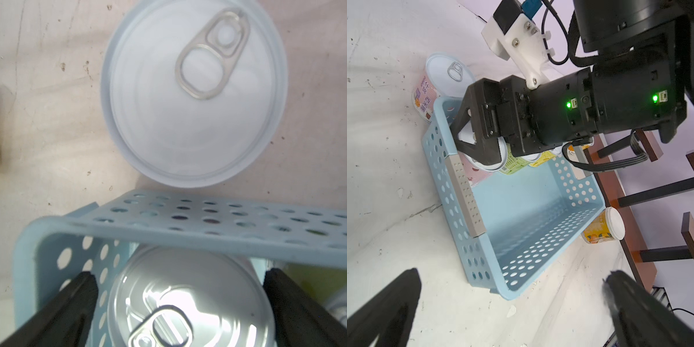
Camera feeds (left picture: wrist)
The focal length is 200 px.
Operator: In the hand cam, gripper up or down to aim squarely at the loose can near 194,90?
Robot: Up
